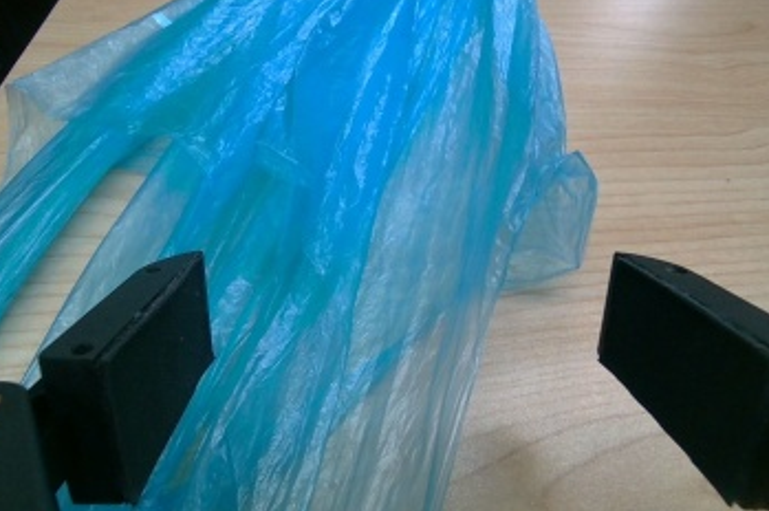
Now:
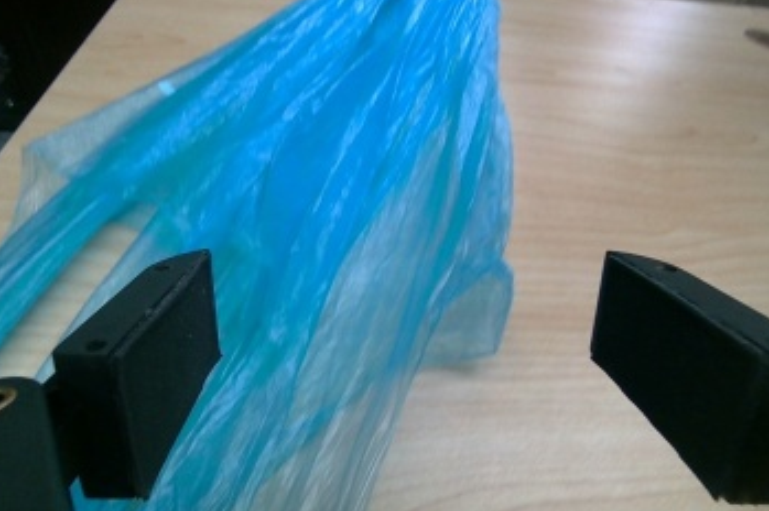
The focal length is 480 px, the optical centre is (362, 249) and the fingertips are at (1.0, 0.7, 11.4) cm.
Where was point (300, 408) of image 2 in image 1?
[359, 350]
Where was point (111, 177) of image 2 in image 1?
[112, 114]
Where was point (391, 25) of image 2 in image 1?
out of view
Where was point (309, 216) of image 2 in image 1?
[342, 139]
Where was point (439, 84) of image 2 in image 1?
out of view
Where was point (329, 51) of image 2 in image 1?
out of view
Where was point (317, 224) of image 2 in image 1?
[352, 146]
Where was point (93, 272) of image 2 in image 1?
[101, 221]
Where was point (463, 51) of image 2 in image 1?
out of view
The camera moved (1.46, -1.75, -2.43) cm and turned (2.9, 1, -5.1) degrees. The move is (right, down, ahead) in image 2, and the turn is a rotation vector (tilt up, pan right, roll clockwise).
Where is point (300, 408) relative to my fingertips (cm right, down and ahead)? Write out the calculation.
Same point in image 1: (359, 350)
Lens distortion: small
Corrected for the turn = (359, 350) rotated by (-2.9, -1, 5.1) degrees = (340, 375)
Parallax in x = 340 - 300 = 40 px
Pixels from centre = 340 - 362 = -22 px
Depth = (focal length × move right - pixels from centre × move ahead) / parallax = (480 × 1.46 - (-22) × (-2.43)) / 40 = (700.8 - 53.46) / 40 = 647.34 / 40 = 16.2 cm
Right of the camera = (x - centre x) × depth / focal length = (300 - 362) × 16.2 / 480 = -2.1 cm
Down from the camera = (y - centre y) × depth / focal length = (408 - 249) × 16.2 / 480 = 5.4 cm
From the fingertips = (right, down, depth) - fingertips = (-2.1, 5.4, 16.2) - (1.0, 0.7, 11.4) = (-3.1, 4.7, 4.8) cm
Would closing now pinch that exact spot? no
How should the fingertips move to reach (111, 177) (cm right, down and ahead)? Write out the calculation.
Same point in image 1: (112, 114)
Lens distortion: small
Corrected for the turn = (112, 114) rotated by (-2.9, -1, 5.1) degrees = (117, 117)
Parallax in y = 117 - 177 = -60 px
Pixels from centre = 117 - 249 = -132 px
Depth = (focal length × move down - pixels from centre × move ahead) / parallax = (480 × (-1.75) - (-132) × (-2.43)) / (-60) = (-840 - 320.76) / (-60) = -1160.76 / (-60) = 19.3 cm
Right of the camera = (x - centre x) × depth / focal length = (111 - 362) × 19.3 / 480 = -10.1 cm
Down from the camera = (y - centre y) × depth / focal length = (177 - 249) × 19.3 / 480 = -2.9 cm
From the fingertips = (right, down, depth) - fingertips = (-10.1, -2.9, 19.3) - (1.0, 0.7, 11.4) = (-11.1, -3.6, 7.9) cm
Would closing now pinch that exact spot? no
